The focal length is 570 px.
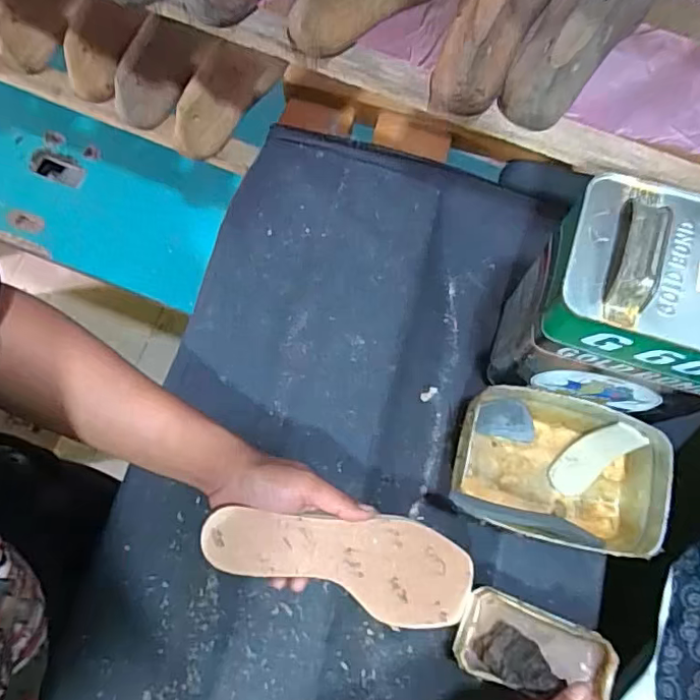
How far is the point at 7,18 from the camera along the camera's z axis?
0.643 meters

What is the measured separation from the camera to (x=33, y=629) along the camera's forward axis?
15.23 inches

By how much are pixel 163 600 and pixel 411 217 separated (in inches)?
18.01

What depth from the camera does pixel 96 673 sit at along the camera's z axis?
0.494 meters

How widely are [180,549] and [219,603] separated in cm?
6.0

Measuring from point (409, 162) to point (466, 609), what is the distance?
46.0cm

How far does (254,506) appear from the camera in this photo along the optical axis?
1.517 ft

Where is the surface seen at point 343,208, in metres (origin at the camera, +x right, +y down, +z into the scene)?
(-0.007, -0.156, 0.624)

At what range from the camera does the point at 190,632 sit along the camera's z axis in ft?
1.676

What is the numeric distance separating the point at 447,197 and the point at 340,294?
165 mm

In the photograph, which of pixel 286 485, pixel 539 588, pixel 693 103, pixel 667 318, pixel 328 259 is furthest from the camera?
pixel 693 103

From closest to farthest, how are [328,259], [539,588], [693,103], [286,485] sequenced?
[286,485]
[539,588]
[328,259]
[693,103]

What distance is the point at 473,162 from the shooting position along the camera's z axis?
2.210 ft

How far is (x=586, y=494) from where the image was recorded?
557 millimetres

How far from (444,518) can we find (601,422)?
0.179 metres

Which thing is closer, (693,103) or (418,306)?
(418,306)

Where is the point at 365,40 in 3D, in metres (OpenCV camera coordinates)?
(0.013, -0.256, 0.470)

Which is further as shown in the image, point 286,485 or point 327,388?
point 327,388

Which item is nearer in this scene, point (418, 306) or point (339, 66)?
point (339, 66)

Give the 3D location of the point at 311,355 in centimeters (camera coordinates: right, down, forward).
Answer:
(-3.9, 0.6, 58.6)

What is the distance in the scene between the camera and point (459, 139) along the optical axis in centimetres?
67.3

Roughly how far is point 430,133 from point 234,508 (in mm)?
479

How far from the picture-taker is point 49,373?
43.0 cm
